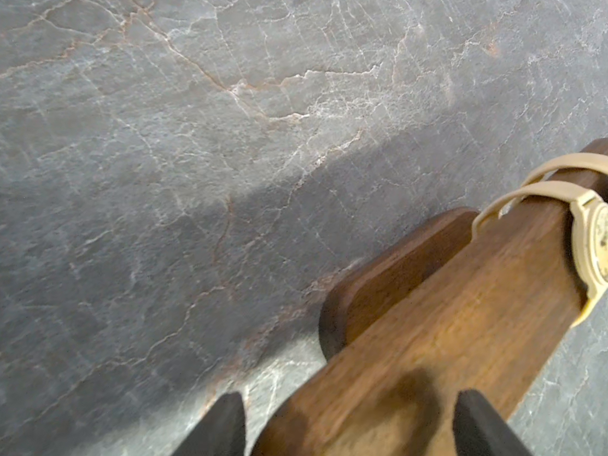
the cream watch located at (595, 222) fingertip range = 10.6 cm
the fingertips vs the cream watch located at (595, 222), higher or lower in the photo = lower
